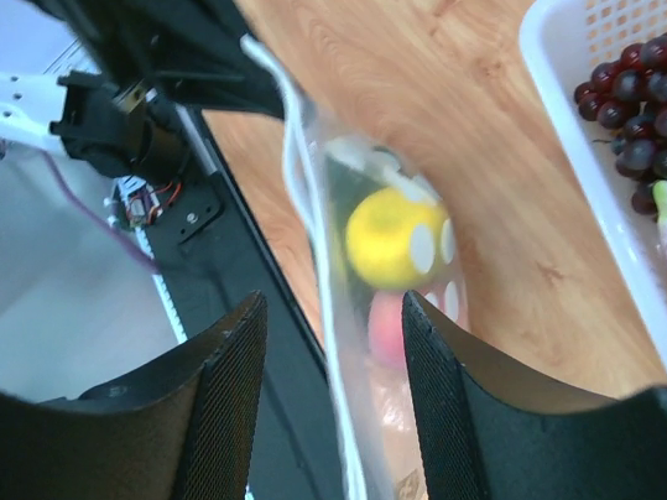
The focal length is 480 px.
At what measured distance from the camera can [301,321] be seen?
464 mm

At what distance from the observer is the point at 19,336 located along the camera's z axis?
2.077 feet

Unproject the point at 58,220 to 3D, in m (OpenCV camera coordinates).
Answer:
(-0.371, -0.040, 0.646)

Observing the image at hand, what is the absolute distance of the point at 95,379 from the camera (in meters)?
0.560

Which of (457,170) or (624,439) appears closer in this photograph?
(624,439)

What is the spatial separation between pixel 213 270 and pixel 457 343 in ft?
1.458

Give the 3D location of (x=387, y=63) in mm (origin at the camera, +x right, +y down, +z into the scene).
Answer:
(55, -189, 480)

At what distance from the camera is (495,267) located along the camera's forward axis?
1.306 feet

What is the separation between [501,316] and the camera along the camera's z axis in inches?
15.32

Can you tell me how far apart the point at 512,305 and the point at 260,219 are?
265mm

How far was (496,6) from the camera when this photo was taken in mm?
442

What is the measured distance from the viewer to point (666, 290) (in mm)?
302

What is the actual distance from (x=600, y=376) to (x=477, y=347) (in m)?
0.313

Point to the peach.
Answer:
[387,327]

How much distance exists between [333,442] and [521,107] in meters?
0.338

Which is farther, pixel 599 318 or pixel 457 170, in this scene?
pixel 457 170

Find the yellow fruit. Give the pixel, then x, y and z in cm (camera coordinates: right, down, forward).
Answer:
(395, 234), at (3.8, -1.0, 29.3)

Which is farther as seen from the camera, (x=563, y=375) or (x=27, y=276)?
(x=27, y=276)

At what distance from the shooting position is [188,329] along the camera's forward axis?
20.21 inches
